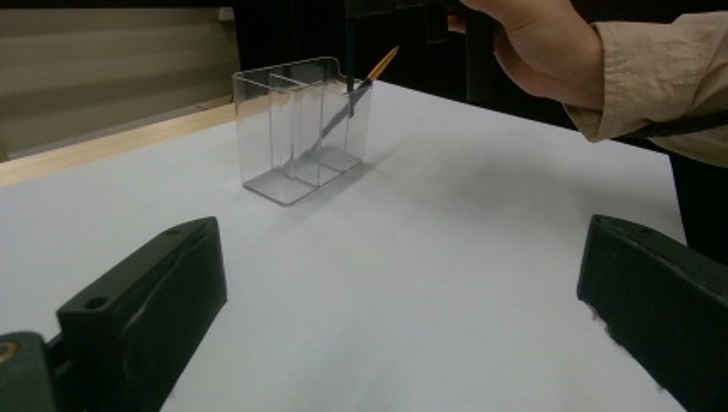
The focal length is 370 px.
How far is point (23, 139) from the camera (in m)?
1.196
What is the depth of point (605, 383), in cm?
20.6
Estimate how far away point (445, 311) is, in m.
0.238
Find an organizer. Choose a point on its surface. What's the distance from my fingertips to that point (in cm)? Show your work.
Where the fingertips would meet: pixel (398, 227), depth ≈ 11.2 cm
Organizer: pixel (301, 119), depth ≈ 28.9 cm
Forward = object depth − fingertip depth = 28.9 − 11.2 = 17.7 cm
Right of the fingertips ≈ -5.9 cm
Down from the fingertips ≈ -7.4 cm
Distance = √(forward² + right² + down²) = √(17.7² + (-5.9)² + (-7.4)²) = 20.1 cm
